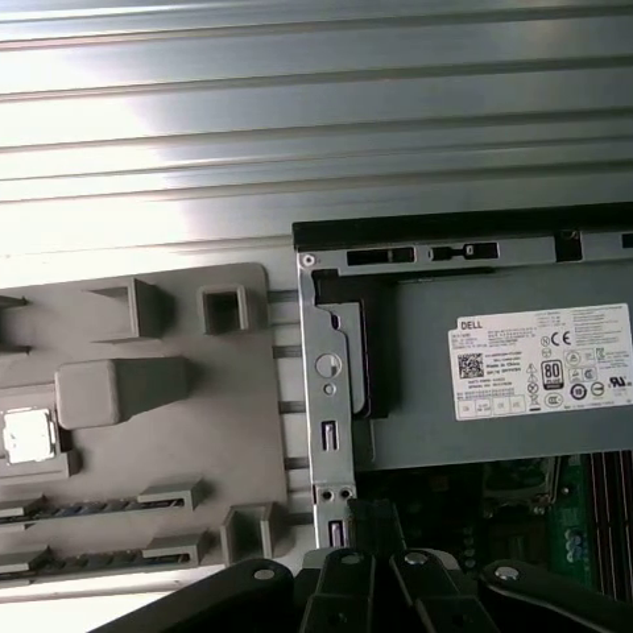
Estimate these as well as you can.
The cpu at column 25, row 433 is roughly 1.4 in across.
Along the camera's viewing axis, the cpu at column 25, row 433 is 13.8 in out.
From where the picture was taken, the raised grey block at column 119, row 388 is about 9.1 in away.
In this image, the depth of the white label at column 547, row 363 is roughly 8.5 in.
